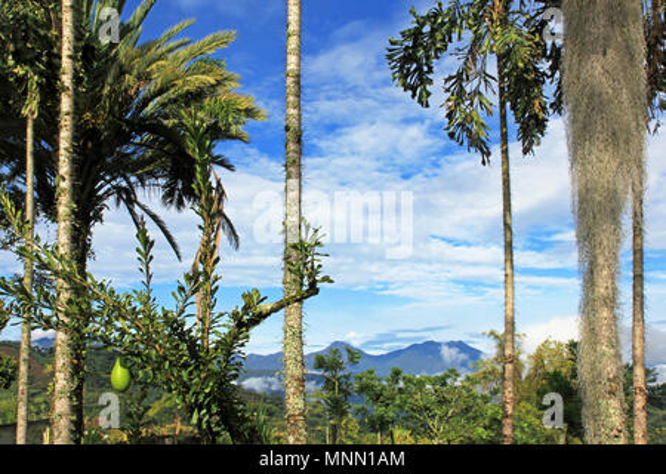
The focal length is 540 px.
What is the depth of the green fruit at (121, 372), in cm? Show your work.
Endpoints: (118, 358), (118, 391)
Actual size ≈ 17.9 cm
Size in the image = 391 − 358 = 33 px
Depth = focal length × actual size ÷ size in the image = 540 × 17.9 ÷ 33 = 292.9 cm
